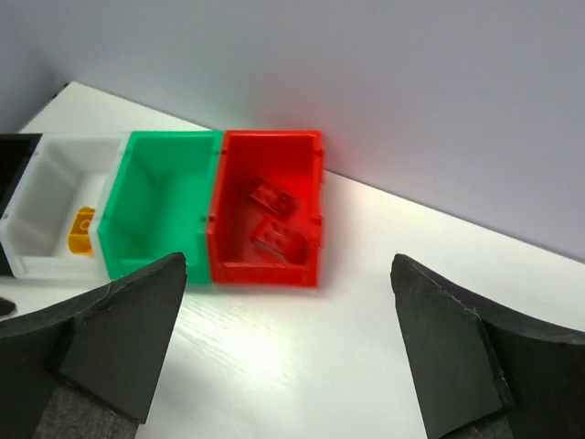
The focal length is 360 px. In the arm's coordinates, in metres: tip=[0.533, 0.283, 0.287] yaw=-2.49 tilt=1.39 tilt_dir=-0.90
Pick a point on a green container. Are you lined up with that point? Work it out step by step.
Green container: at (157, 208)
Going straight down, the gripper lands at: (317, 358)
Gap right in the image ≈ -0.214 m
Gap up in the image ≈ 0.190 m
Image right, in the arm's axes = (cos(yaw), sin(yaw)) = (cos(-2.49), sin(-2.49)) = (-0.795, -0.606)
Image up, in the arm's axes = (-sin(yaw), cos(yaw)) = (0.606, -0.795)
Move = gap right * image right + gap up * image up = -0.214 * (-0.795, -0.606) + 0.190 * (0.606, -0.795) = (0.285, -0.021) m
Goal = tip + move = (0.533, 0.283) + (0.285, -0.021) = (0.818, 0.262) m
Length of the move = sqrt(0.285^2 + (-0.021)^2) = 0.286 m
Lined up (within 0.02 m)? 0.286 >= 0.02, so no
